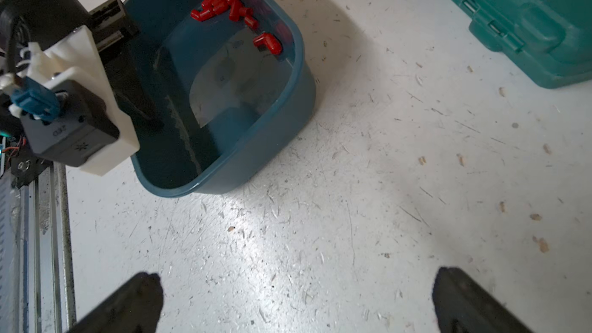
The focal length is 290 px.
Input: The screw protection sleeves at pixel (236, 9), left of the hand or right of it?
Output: left
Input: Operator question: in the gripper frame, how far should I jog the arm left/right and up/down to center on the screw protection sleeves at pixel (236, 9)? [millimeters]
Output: 61 mm left / 56 mm up
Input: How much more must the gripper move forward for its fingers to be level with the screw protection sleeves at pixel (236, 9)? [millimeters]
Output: 269 mm
